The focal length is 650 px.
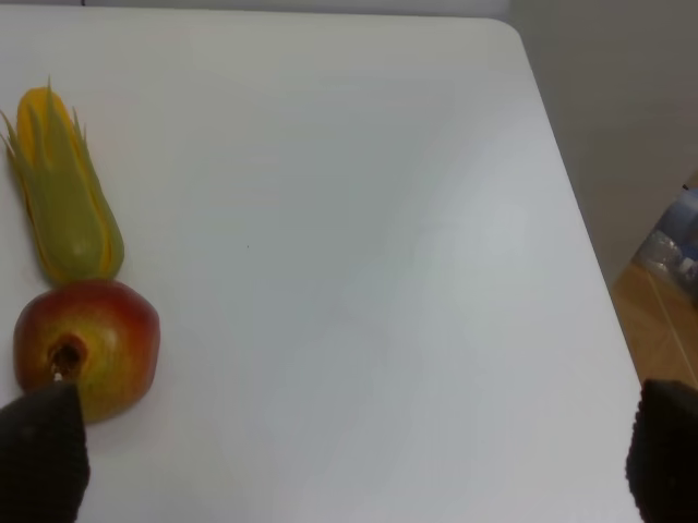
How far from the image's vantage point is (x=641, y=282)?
1614mm

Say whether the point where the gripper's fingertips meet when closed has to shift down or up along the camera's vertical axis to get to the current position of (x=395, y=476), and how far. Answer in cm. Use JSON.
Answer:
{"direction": "down", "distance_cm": 8.8}

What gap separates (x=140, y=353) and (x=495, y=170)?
30.8cm

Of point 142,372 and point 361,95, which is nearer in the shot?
point 142,372

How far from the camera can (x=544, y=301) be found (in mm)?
444

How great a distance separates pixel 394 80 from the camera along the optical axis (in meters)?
0.585

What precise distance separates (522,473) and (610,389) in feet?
0.267

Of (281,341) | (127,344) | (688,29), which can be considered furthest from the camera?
(688,29)

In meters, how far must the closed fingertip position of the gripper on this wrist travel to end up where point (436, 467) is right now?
0.272

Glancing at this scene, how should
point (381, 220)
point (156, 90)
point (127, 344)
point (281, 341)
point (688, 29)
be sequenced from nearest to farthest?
point (127, 344) < point (281, 341) < point (381, 220) < point (156, 90) < point (688, 29)

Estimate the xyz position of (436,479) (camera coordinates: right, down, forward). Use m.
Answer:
(0.051, 0.120, 0.369)

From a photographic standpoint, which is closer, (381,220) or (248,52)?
(381,220)

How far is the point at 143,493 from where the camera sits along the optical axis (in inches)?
14.17

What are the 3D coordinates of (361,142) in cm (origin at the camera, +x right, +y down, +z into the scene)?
(1.2, -10.1, 53.6)

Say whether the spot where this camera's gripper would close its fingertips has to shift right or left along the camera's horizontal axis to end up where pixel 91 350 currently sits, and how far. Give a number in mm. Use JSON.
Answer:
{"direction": "left", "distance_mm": 132}

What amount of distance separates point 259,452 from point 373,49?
0.394 metres

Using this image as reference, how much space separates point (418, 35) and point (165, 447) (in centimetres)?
44.1

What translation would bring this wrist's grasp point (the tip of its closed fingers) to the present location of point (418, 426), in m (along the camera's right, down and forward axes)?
(0.038, 0.064, 0.269)

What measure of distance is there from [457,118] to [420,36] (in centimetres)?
11.7

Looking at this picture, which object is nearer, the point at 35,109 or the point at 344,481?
the point at 344,481

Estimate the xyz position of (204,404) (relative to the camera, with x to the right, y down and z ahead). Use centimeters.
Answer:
(-8.4, 8.3, 39.3)

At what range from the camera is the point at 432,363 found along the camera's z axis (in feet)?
1.359

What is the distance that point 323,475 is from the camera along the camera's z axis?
369mm

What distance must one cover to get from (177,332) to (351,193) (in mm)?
169

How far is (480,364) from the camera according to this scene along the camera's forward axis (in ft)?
1.360

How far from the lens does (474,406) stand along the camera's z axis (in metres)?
0.397

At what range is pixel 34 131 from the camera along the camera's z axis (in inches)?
17.80
